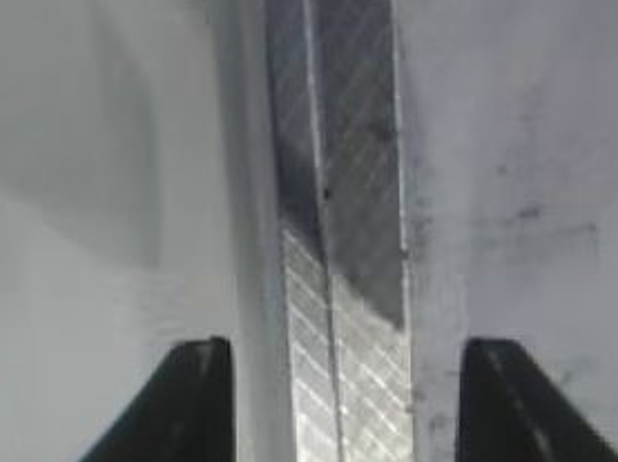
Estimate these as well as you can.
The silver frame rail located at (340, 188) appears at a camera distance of 13 centimeters.
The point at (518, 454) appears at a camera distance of 9 centimeters.
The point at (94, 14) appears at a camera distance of 12 centimeters.
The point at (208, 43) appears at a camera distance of 12 centimeters.
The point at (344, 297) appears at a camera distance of 14 centimeters.
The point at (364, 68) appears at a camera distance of 13 centimeters.
